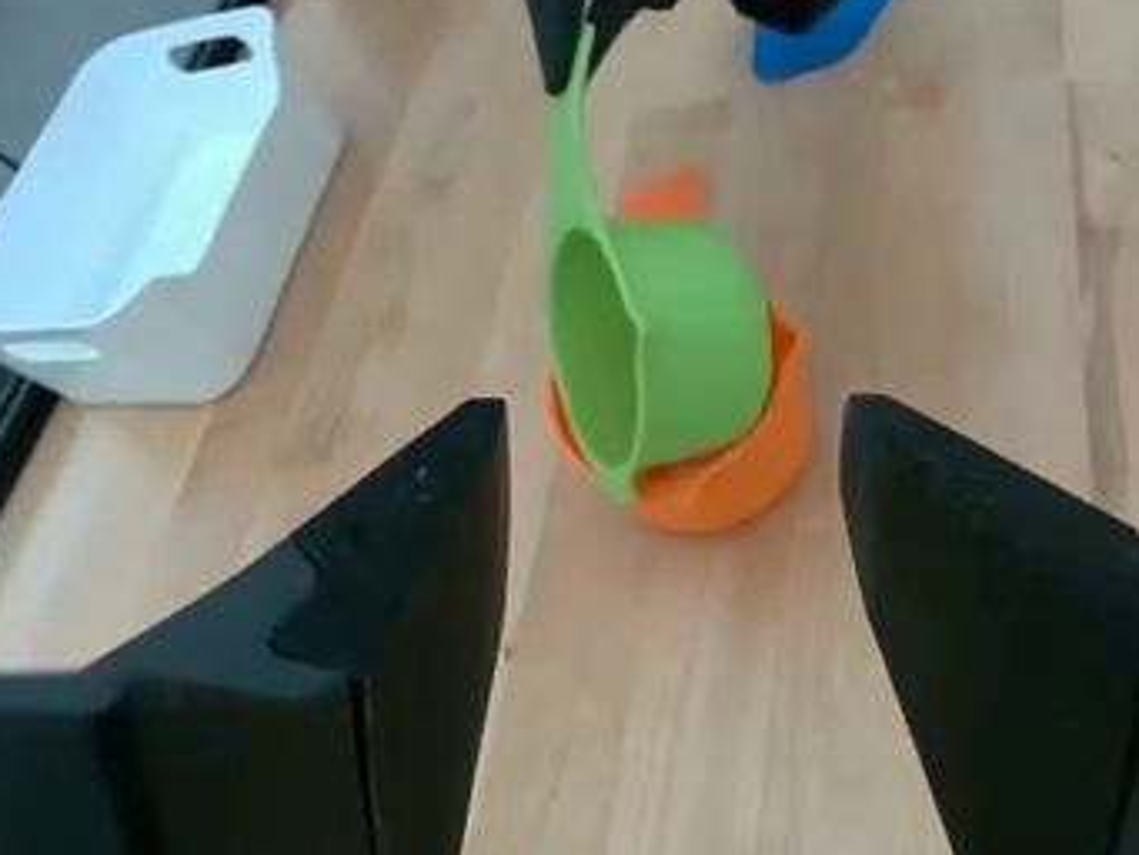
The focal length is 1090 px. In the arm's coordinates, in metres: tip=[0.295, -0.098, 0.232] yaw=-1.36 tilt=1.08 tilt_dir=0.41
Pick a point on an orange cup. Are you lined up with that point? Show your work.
Orange cup: at (696, 472)
Going straight down, the gripper lands: below the picture
Offset right in the picture: about -0.048 m
Offset up in the picture: about 0.112 m
Picture right, in the arm's axes = (cos(yaw), sin(yaw)) = (cos(-1.36), sin(-1.36)) = (0.209, -0.978)
Picture up, in the arm's axes = (-sin(yaw), cos(yaw)) = (0.978, 0.209)
Move = offset right * picture right + offset up * picture up = -0.048 * (0.209, -0.978) + 0.112 * (0.978, 0.209) = (0.100, 0.070) m
Target = tip + move = (0.295, -0.098) + (0.100, 0.070) = (0.395, -0.028) m
Distance to move = sqrt(0.100^2 + 0.070^2) = 0.122 m
Lined up (within 0.02 m)? 0.122 >= 0.02, so no
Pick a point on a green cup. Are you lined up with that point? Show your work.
Green cup: at (653, 342)
Going straight down, the gripper lands: below the picture
Offset right in the picture: about -0.045 m
Offset up in the picture: about 0.128 m
Picture right, in the arm's axes = (cos(yaw), sin(yaw)) = (cos(-1.36), sin(-1.36)) = (0.209, -0.978)
Picture up, in the arm's axes = (-sin(yaw), cos(yaw)) = (0.978, 0.209)
Move = offset right * picture right + offset up * picture up = -0.045 * (0.209, -0.978) + 0.128 * (0.978, 0.209) = (0.116, 0.071) m
Target = tip + move = (0.295, -0.098) + (0.116, 0.071) = (0.411, -0.027) m
Distance to move = sqrt(0.116^2 + 0.071^2) = 0.136 m
Lined up (within 0.02 m)? 0.136 >= 0.02, so no
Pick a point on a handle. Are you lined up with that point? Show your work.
Handle: at (572, 128)
Going straight down, the gripper lands: below the picture
Offset right in the picture: about -0.060 m
Offset up in the picture: about 0.195 m
Picture right, in the arm's axes = (cos(yaw), sin(yaw)) = (cos(-1.36), sin(-1.36)) = (0.209, -0.978)
Picture up, in the arm's axes = (-sin(yaw), cos(yaw)) = (0.978, 0.209)
Move = offset right * picture right + offset up * picture up = -0.060 * (0.209, -0.978) + 0.195 * (0.978, 0.209) = (0.178, 0.099) m
Target = tip + move = (0.295, -0.098) + (0.178, 0.099) = (0.473, 0.001) m
Distance to move = sqrt(0.178^2 + 0.099^2) = 0.204 m
Lined up (within 0.02 m)? 0.204 >= 0.02, so no
